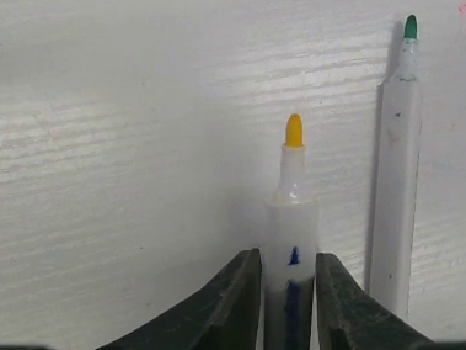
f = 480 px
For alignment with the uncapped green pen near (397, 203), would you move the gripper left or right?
right
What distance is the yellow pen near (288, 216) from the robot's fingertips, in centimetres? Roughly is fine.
around 2 centimetres
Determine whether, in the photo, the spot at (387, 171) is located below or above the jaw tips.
above
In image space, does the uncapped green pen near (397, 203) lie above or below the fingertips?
above
